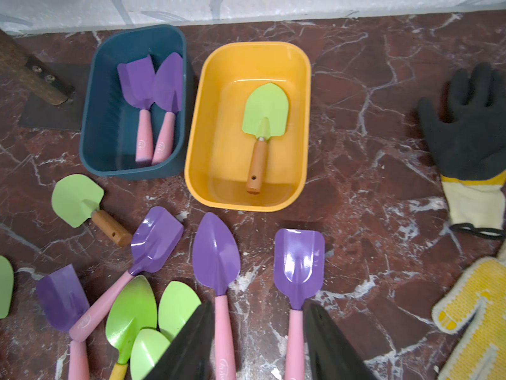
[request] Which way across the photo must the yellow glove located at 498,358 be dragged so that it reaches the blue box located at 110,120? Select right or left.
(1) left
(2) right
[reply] 1
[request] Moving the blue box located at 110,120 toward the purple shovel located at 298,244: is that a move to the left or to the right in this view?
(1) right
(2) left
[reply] 1
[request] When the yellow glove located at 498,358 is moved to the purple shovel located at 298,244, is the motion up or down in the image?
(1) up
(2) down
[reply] 1
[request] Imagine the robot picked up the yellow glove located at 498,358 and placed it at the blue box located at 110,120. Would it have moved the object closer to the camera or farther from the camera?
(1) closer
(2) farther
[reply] 2
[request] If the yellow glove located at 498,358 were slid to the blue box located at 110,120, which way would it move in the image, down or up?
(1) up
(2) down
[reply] 1
